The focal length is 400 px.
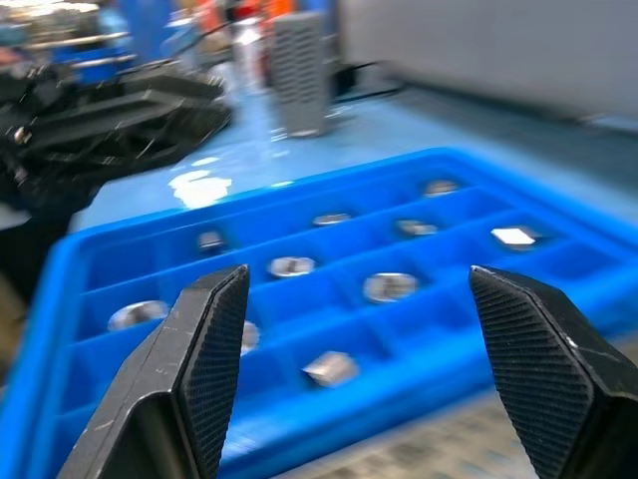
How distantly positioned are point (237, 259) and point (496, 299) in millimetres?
224

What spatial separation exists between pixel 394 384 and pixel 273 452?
0.181 ft

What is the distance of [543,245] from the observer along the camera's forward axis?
27.2cm

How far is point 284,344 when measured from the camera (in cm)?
21.5

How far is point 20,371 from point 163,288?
0.302ft

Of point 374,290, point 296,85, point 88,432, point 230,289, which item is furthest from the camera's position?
point 296,85

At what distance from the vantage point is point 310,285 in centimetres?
26.7

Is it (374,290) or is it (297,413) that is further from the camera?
(374,290)

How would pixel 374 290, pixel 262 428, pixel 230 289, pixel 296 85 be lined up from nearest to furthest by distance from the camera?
1. pixel 230 289
2. pixel 262 428
3. pixel 374 290
4. pixel 296 85

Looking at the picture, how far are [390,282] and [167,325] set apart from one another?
8.19 inches

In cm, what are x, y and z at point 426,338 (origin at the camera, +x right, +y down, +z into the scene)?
(6.7, 5.7, 23.5)

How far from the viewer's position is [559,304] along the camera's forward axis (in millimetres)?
76

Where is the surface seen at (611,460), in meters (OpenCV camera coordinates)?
(0.046, 0.034, 0.061)

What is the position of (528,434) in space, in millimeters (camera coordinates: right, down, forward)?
(43, 38, 78)

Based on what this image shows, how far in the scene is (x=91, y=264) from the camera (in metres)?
0.301

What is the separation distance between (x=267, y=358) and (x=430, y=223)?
0.183 metres

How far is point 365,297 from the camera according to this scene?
259mm

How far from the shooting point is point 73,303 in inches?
9.95

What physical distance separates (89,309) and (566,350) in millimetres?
272

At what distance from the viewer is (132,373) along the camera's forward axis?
2.49 inches

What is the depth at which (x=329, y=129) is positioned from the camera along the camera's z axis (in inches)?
26.28

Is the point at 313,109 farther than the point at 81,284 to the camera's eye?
Yes

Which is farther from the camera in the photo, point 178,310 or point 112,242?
point 112,242
